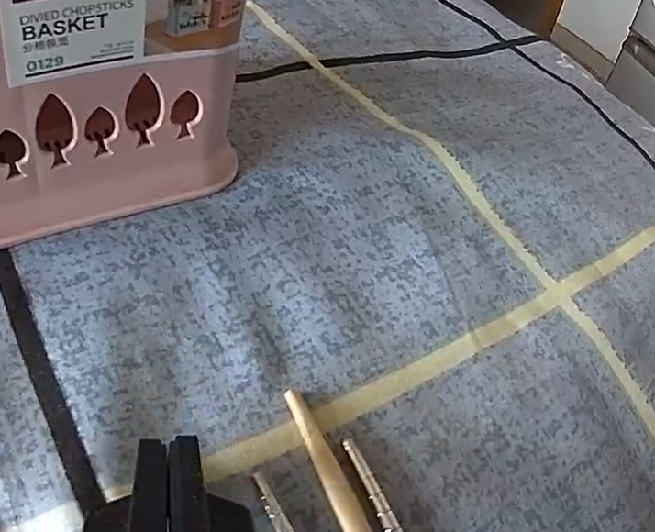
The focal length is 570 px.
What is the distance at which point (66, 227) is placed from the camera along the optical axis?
0.537 feet

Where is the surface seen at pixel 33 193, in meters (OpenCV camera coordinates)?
(-0.088, -0.023, 0.154)

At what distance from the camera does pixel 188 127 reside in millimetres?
172

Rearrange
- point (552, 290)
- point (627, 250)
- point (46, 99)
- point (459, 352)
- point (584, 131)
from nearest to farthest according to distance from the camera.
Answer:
point (46, 99)
point (459, 352)
point (552, 290)
point (627, 250)
point (584, 131)

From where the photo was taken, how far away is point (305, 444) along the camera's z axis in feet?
0.447

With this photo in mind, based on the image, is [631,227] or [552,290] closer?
[552,290]

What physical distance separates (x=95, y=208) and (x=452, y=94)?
0.619ft

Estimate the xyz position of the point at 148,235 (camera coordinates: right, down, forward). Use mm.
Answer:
(-55, -10, 168)

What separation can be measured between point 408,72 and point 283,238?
0.484 feet

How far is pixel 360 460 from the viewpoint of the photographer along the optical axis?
13.6 cm

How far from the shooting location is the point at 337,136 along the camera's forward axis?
8.74 inches

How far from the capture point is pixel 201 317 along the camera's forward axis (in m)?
0.153

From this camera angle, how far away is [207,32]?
5.86 inches

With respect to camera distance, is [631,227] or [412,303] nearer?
[412,303]

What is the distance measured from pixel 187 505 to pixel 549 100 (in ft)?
0.975

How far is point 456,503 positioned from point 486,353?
1.96 inches

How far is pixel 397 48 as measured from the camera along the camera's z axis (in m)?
0.299

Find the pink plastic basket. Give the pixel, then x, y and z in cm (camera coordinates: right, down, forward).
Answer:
(6, 80), at (-7.9, -5.0, 12.3)
